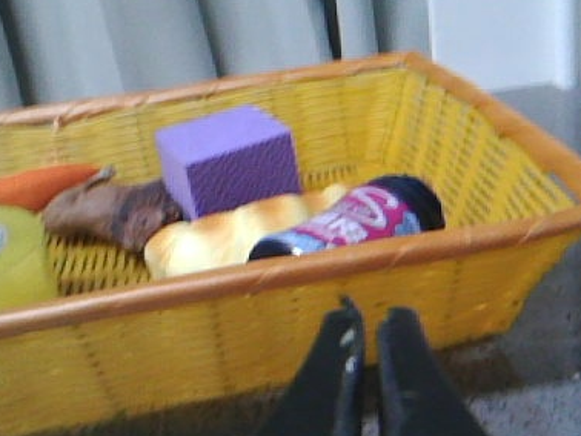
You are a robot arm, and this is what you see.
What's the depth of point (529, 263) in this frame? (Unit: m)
0.255 meters
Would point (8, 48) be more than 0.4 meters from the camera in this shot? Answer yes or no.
Yes
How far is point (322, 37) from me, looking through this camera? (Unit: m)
0.636 meters
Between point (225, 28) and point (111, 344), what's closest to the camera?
Point (111, 344)
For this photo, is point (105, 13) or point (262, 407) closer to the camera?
Point (262, 407)
